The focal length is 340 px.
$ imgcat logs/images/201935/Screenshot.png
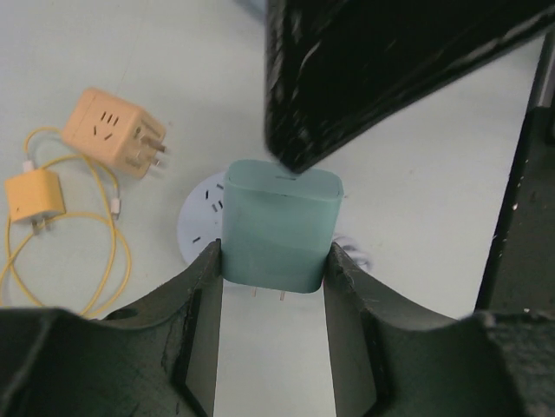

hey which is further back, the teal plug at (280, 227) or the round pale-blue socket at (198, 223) My answer is the round pale-blue socket.
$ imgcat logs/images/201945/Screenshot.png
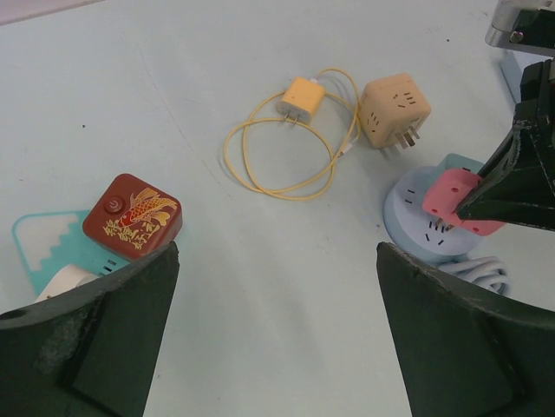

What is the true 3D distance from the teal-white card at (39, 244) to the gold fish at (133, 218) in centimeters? My estimate is 15.0 cm.
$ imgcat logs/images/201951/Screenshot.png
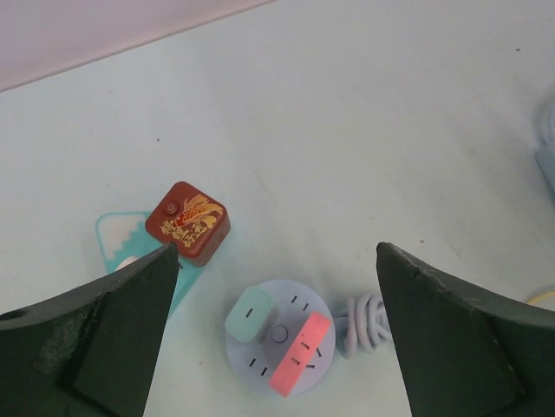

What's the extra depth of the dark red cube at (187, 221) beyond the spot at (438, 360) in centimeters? The dark red cube at (187, 221) is farther by 20.3 cm.
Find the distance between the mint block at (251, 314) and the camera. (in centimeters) 27.4 cm, roughly.
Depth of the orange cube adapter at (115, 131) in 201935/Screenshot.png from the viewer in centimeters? The orange cube adapter at (115, 131) in 201935/Screenshot.png sits about 28.1 cm away.
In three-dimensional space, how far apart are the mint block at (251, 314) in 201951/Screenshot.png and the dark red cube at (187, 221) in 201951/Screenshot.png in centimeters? About 9.6 cm, straight-line.
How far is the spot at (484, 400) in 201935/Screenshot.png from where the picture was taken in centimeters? Roughly 3.8 cm.
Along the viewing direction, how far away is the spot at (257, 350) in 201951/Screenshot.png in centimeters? Estimated at 30.0 cm.
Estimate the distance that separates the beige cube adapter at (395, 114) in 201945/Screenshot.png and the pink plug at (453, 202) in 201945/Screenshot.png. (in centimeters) 11.7 cm or so.
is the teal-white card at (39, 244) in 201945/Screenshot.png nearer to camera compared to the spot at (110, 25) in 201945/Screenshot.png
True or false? true
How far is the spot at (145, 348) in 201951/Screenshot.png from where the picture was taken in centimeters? Approximately 11.4 cm.
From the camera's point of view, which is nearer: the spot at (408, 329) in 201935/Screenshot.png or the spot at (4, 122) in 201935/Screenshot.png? Closer: the spot at (408, 329) in 201935/Screenshot.png
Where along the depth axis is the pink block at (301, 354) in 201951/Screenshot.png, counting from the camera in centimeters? I'd estimate 24.2 cm.
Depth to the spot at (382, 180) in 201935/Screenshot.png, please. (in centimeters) About 31.6 cm.
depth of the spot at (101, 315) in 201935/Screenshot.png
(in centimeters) The depth is 31.7 cm.
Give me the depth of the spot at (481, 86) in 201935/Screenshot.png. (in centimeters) The camera is 32.1 cm from the spot at (481, 86) in 201935/Screenshot.png.
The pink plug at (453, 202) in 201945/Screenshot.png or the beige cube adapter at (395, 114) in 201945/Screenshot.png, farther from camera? The beige cube adapter is more distant.
